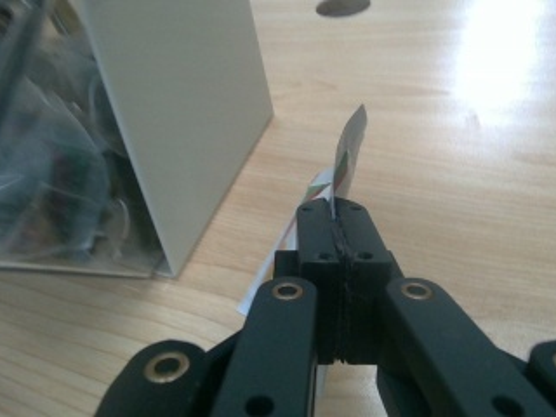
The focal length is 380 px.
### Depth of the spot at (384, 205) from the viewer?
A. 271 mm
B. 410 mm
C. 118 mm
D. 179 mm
D. 179 mm

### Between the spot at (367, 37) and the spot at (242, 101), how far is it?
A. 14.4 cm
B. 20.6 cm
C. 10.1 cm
A. 14.4 cm

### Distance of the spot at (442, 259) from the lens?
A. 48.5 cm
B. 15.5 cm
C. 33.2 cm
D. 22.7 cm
B. 15.5 cm

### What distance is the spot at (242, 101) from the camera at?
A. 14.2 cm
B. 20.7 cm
B. 20.7 cm

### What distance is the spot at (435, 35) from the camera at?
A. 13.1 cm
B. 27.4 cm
B. 27.4 cm

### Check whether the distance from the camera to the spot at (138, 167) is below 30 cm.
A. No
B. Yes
B. Yes

